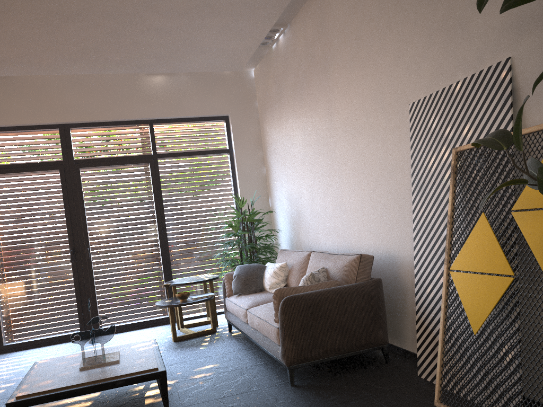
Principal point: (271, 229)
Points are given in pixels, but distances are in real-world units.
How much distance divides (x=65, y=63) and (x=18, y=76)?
3.19 feet

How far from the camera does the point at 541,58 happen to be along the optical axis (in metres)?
2.42

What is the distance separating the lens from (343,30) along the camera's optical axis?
14.2 feet

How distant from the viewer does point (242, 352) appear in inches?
185

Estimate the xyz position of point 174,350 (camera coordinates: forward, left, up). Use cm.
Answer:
(512, 105, -132)

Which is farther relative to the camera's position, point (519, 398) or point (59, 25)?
point (59, 25)

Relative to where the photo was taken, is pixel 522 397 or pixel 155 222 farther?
pixel 155 222

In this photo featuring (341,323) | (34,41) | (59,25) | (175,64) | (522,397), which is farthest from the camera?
(175,64)

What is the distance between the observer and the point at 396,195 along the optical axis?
383cm

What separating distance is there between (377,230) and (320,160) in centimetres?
131

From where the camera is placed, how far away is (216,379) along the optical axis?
3979 mm

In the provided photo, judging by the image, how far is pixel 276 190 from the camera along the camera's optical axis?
669 centimetres

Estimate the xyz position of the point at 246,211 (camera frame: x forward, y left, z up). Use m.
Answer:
(6.54, 0.35, 0.25)

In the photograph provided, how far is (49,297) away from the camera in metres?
6.29

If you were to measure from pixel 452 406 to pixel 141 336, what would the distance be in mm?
4244

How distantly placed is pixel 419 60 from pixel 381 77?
50cm

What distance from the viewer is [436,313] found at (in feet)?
10.7

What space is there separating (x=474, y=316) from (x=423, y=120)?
1.43 meters

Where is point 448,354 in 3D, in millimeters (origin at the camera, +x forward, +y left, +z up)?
(3148, -1186, -838)

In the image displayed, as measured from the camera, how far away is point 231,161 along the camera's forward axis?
7006mm

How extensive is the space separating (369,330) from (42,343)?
4.56 m

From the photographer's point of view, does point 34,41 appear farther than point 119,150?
No

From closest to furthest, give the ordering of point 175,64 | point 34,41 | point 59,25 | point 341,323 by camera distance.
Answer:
point 341,323 < point 59,25 < point 34,41 < point 175,64
